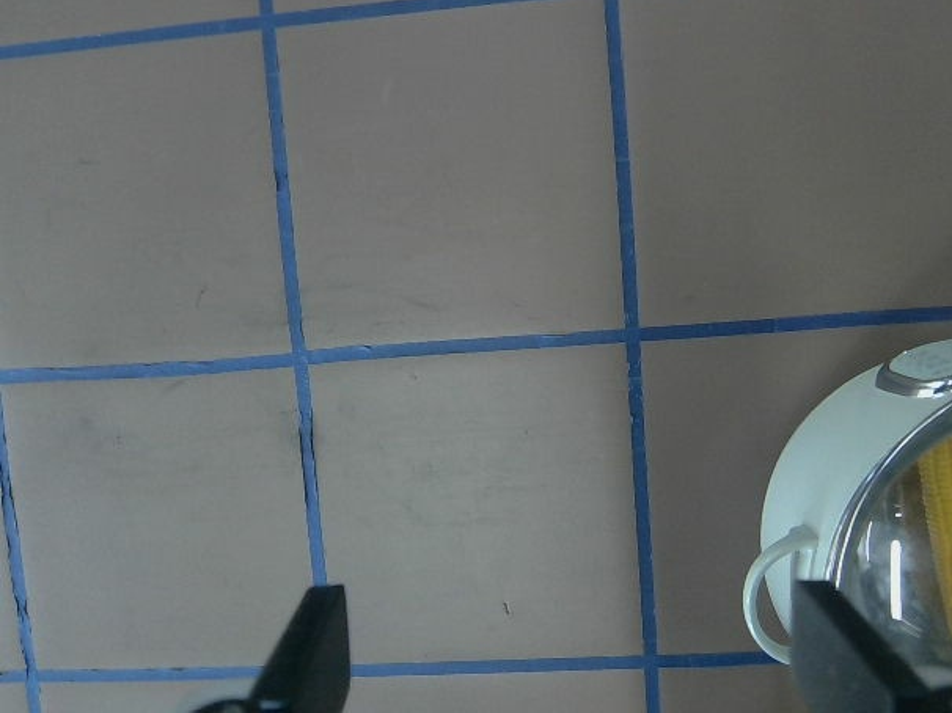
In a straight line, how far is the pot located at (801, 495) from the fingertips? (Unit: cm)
31.2 centimetres

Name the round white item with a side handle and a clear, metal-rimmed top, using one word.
Pot

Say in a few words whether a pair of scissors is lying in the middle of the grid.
No, there are no scissors

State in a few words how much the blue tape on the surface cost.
Can't tell from the photo

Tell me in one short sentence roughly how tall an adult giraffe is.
An adult giraffe is roughly 4 to 6 metres tall.

